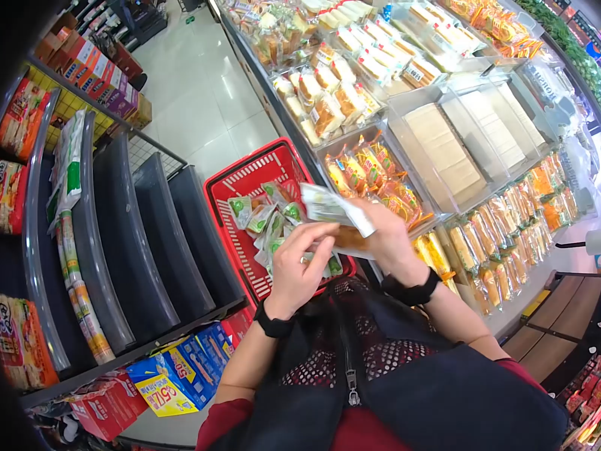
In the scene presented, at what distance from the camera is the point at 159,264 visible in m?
1.126

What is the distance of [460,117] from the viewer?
0.467 meters

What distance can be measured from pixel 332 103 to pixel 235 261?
51.9cm

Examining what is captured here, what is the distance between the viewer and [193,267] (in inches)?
39.14

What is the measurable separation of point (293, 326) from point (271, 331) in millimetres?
38

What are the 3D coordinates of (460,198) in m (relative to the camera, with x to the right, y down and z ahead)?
(0.405, -0.074, 0.485)

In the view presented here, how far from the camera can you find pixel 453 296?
27.6 centimetres

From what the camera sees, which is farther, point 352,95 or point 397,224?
point 352,95

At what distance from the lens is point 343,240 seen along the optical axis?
39.2 centimetres

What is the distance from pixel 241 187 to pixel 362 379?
772mm

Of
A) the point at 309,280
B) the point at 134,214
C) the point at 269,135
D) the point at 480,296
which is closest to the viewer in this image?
the point at 309,280

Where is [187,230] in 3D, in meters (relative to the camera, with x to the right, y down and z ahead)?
(-0.790, 0.028, 1.474)

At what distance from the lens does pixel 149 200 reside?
44.21 inches

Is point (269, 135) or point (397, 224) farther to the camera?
point (269, 135)

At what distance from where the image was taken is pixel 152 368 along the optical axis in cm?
55.5

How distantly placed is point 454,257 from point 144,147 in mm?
1534

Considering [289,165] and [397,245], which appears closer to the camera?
[397,245]

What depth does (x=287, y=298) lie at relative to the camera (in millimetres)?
283

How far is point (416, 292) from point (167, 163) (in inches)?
61.17

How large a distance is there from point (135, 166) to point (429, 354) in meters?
1.539

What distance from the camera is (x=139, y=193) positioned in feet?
3.812

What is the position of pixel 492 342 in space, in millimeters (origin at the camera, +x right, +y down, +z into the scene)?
(292, 182, 230)

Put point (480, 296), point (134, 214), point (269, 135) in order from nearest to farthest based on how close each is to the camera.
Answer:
point (480, 296)
point (134, 214)
point (269, 135)
